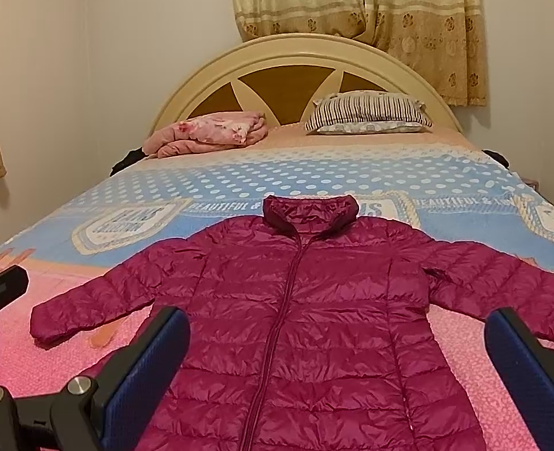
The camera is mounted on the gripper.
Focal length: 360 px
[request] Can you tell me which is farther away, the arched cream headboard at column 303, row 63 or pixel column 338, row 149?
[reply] The arched cream headboard at column 303, row 63 is the farther one.
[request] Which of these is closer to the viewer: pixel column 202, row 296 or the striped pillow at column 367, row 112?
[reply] Pixel column 202, row 296 is closer to the camera.
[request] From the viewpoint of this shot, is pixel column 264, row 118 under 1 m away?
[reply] no
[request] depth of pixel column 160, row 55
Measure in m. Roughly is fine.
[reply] About 2.0 m.
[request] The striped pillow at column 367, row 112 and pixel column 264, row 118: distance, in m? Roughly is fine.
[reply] 0.6 m
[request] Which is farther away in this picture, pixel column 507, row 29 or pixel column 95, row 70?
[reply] Looks like pixel column 95, row 70.
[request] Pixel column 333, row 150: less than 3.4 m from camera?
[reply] yes
